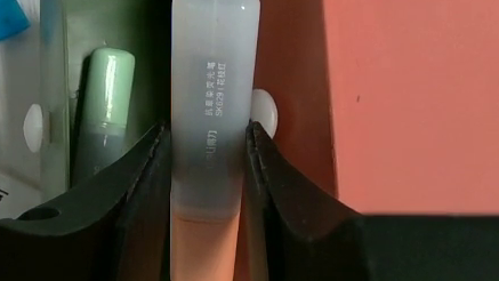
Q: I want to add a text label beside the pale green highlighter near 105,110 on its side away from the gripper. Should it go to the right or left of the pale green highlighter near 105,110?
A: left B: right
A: A
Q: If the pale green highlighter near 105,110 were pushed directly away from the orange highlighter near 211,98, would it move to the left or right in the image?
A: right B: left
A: B
